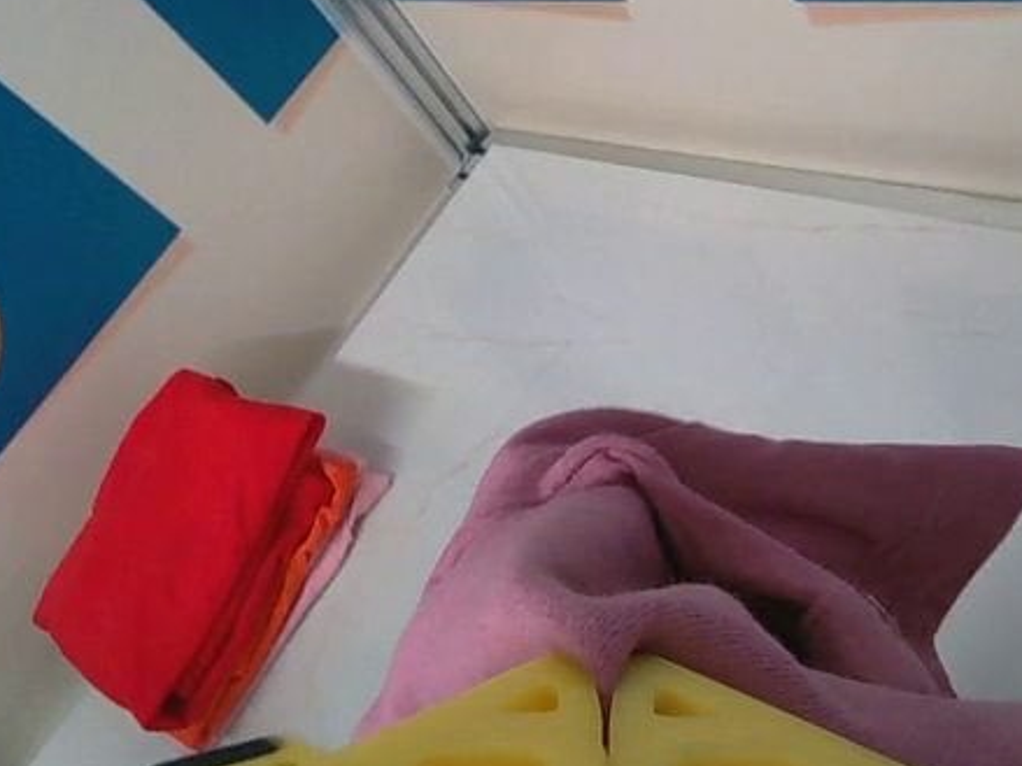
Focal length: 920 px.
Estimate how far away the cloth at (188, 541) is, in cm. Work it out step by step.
Physical size ≈ 20.0 cm
Endpoints: (107, 695), (261, 403)
Size in pixels = √((261 - 107)² + (695 - 403)²) = 330 px
Distance from the camera = focal length · physical size / size in pixels = 920 · 20.0 / 330 = 55.8 cm
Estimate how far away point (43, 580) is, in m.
0.681
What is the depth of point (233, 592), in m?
0.565
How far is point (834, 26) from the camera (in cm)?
50.3
